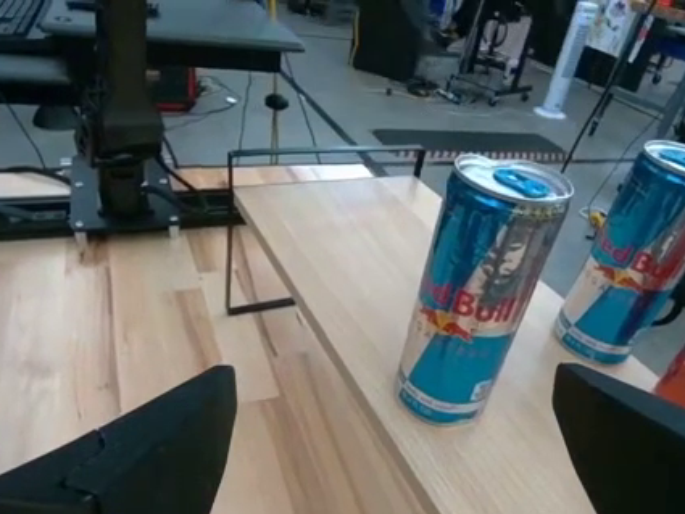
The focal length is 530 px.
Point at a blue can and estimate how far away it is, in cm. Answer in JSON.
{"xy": [680, 186], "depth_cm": 27.2}
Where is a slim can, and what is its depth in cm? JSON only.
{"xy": [505, 203], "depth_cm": 21.1}
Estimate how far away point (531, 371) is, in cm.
33.1
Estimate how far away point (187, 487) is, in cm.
8.2
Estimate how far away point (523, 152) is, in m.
3.533
